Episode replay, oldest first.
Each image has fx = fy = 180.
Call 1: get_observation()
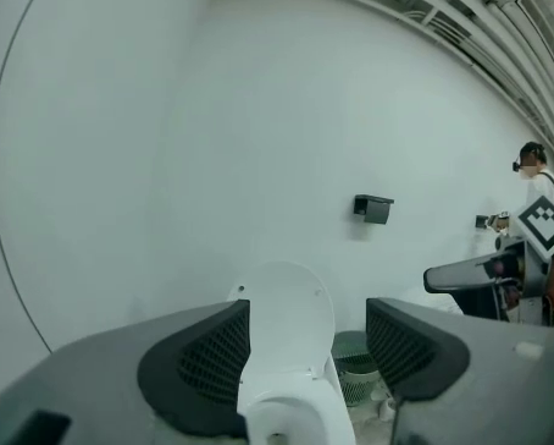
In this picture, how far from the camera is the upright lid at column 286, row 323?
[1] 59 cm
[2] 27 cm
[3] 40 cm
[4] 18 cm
[1] 59 cm
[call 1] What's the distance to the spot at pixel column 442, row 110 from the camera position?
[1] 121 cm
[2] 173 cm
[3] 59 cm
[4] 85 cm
[4] 85 cm
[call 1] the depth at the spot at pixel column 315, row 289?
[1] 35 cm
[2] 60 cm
[2] 60 cm
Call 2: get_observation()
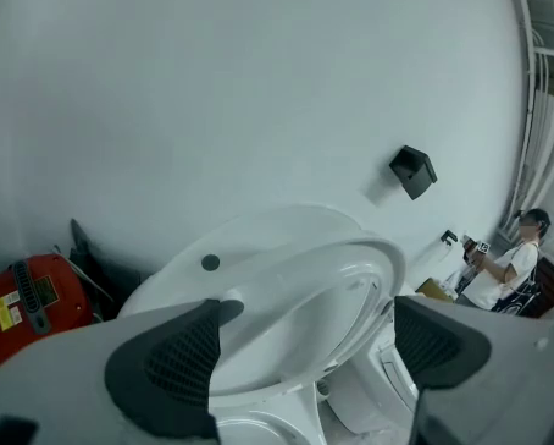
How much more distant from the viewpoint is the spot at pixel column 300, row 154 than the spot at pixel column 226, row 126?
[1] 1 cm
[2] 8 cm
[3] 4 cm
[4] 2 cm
[2] 8 cm
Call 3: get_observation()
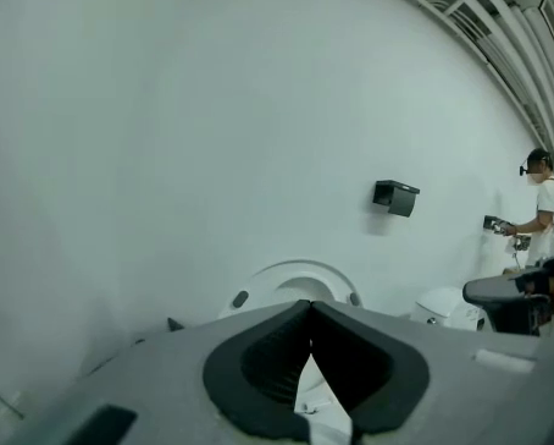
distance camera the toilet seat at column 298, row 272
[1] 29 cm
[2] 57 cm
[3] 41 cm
[3] 41 cm
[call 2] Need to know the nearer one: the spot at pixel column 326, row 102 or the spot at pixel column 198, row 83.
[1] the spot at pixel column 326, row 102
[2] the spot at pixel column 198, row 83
[2] the spot at pixel column 198, row 83
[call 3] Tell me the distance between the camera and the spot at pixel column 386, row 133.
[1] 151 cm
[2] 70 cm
[2] 70 cm
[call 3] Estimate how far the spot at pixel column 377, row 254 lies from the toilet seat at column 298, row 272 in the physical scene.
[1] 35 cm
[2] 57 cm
[2] 57 cm
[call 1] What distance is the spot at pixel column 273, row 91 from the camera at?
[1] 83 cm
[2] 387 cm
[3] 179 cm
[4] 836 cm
[1] 83 cm
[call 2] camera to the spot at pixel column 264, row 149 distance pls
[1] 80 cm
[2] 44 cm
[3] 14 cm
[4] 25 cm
[2] 44 cm
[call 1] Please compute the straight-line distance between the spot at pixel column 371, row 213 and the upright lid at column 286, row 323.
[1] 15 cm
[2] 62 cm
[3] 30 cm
[2] 62 cm
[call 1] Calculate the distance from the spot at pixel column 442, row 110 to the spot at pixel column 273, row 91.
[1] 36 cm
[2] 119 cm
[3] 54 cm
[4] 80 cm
[2] 119 cm
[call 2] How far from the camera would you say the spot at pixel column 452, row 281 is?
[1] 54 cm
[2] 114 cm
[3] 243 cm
[3] 243 cm
